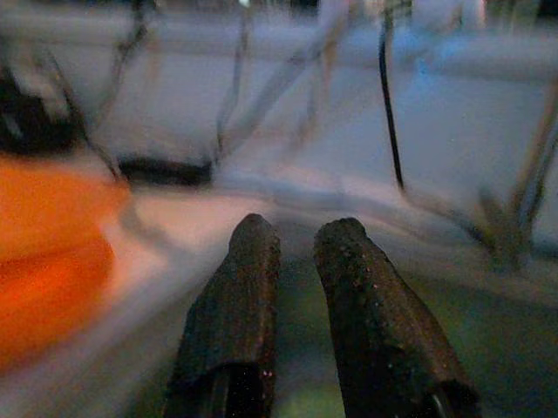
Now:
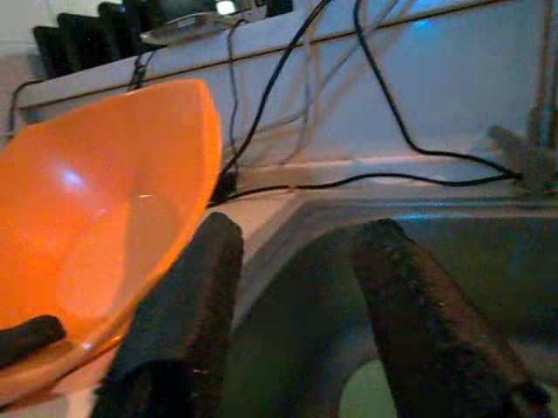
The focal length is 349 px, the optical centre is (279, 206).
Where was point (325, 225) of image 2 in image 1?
[296, 244]
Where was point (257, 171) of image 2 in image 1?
[236, 169]
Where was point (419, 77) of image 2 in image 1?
[423, 123]
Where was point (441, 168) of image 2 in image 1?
[419, 216]
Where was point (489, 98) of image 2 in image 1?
[482, 163]
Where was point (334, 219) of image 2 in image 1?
[306, 240]
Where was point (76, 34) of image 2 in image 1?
out of view
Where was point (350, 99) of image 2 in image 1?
[350, 124]
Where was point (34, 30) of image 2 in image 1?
out of view
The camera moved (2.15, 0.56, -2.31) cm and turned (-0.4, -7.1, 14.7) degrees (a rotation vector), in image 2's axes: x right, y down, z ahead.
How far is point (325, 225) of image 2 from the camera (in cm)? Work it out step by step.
Same point in image 1: (296, 244)
Lens distortion: small
Corrected for the turn = (296, 244) rotated by (0.4, 7.1, -14.7) degrees = (348, 231)
Parallax in x = 348 - 325 = 23 px
Pixels from centre = 348 - 279 = 69 px
Depth = (focal length · move right - pixels from centre · move ahead) / parallax = (349 · 2.15 - 69 · (-2.31)) / 23 = (750.35 - (-159.39)) / 23 = 909.74 / 23 = 39.6 cm
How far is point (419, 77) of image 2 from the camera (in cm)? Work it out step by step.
Same point in image 1: (423, 123)
Lens distortion: small
Corrected for the turn = (423, 123) rotated by (0.4, 7.1, -14.7) degrees = (448, 74)
Parallax in x = 448 - 419 = 29 px
Pixels from centre = 448 - 279 = 169 px
Depth = (focal length · move right - pixels from centre · move ahead) / parallax = (349 · 2.15 - 169 · (-2.31)) / 29 = (750.35 - (-390.39)) / 29 = 1140.74 / 29 = 39.3 cm
